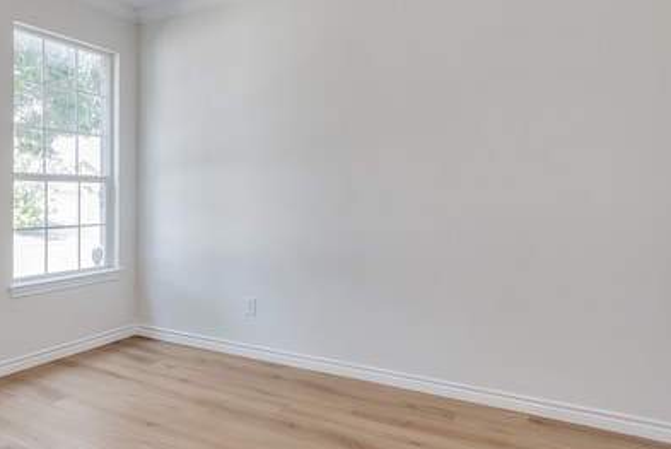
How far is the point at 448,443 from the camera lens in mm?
2533

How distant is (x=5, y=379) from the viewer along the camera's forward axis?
297cm

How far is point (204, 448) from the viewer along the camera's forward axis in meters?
2.32

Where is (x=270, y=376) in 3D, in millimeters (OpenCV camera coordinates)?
(-450, 1012, 3306)

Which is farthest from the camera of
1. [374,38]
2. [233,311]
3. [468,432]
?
[233,311]

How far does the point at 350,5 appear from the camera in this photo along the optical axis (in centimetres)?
320

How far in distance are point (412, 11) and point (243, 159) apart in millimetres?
1538

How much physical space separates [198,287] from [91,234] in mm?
983

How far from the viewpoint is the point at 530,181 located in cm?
285

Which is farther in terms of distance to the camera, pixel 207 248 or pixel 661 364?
pixel 207 248

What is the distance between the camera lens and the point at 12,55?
2.99 m

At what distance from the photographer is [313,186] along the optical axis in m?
3.39

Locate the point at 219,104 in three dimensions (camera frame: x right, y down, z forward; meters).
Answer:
(-0.91, -0.93, 3.66)

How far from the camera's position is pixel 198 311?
385cm

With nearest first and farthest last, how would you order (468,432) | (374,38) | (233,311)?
(468,432), (374,38), (233,311)

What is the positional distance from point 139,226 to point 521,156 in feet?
9.87

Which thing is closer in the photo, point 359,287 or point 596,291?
point 596,291

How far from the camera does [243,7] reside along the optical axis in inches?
139

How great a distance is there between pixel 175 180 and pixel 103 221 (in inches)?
27.4

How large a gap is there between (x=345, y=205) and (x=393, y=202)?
0.32 m

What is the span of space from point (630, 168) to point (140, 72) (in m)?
3.54

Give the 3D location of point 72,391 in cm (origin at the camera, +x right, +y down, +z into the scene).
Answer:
(-160, 102, 284)
